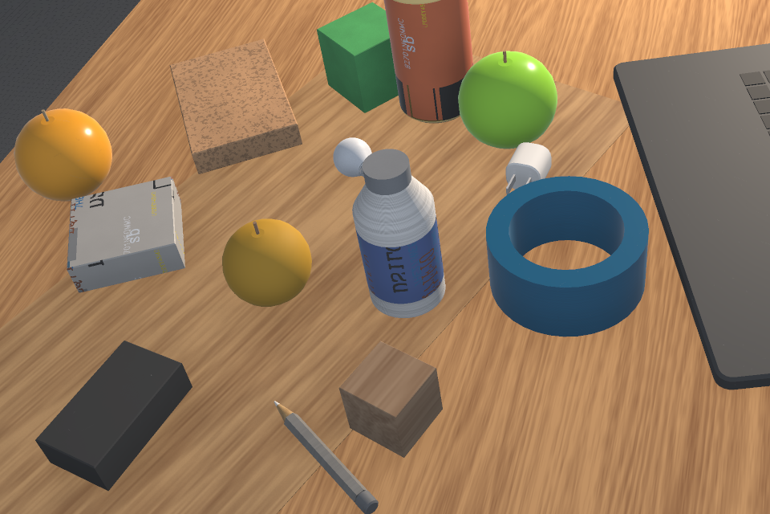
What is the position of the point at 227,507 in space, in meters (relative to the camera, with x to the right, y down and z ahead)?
(-0.095, 0.152, 0.596)

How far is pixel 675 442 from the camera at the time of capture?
58.6cm

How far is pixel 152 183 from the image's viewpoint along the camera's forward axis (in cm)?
78.6

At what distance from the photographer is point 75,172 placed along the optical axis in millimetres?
787

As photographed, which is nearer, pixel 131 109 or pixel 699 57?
pixel 699 57

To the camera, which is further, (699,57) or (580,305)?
(699,57)

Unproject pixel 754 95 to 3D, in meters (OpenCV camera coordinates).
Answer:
(0.294, -0.128, 0.784)

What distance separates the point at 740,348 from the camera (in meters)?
0.613

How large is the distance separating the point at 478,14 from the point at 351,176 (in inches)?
10.19

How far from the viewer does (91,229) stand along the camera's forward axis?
756 millimetres

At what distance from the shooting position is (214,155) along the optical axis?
32.33 inches

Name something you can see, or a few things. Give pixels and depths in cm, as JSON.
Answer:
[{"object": "bottle", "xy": [398, 237], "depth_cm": 63.0}, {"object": "cube", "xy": [359, 57], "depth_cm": 82.1}]

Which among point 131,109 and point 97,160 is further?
point 131,109

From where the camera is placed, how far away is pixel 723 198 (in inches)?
27.90

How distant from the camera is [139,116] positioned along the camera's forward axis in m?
0.903

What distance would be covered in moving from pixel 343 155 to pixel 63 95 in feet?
1.089

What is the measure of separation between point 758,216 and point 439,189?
0.775 ft

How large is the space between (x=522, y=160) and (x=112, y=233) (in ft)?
1.037
